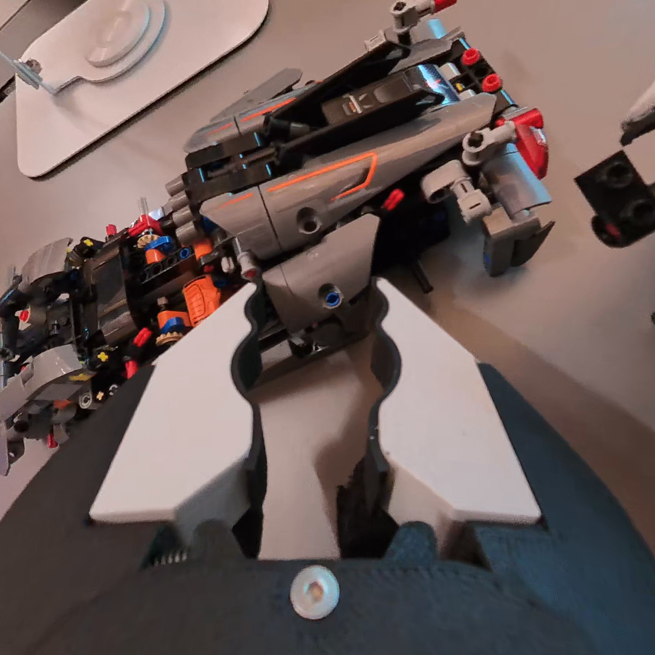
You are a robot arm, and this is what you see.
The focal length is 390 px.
Find the distance between the spot at [507, 407] and the camera.
A) 6.1 inches
B) 11.7 inches
C) 3.2 inches
-> C)
Using depth, how far is the spot at [160, 477] from the spot at [507, 407]?
A) 1.8 inches
B) 2.7 inches
-> B)
Depth to the spot at [219, 390], please.
A) 5.7 inches
B) 3.3 inches
-> B)
In this picture, how far from the camera is the spot at [181, 382]?
A) 3.4 inches
B) 10.1 inches
C) 7.0 inches
D) 4.9 inches
-> A)
What's the spatial distance between the spot at [425, 497] and the spot at [219, 390]?
A) 1.8 inches
B) 0.9 inches
-> A)
Not the pixel distance, the real one: how far is the spot at [9, 522] from the spot at [367, 545]?
A) 2.7 inches
B) 4.8 inches
-> B)
Depth to the spot at [9, 522], please.
A) 2.3 inches
B) 6.7 inches
C) 4.0 inches
D) 11.4 inches
-> A)
Is the spot at [367, 545] or is the spot at [425, 497] the farther one from the camera?
A) the spot at [367, 545]
B) the spot at [425, 497]
-> A)
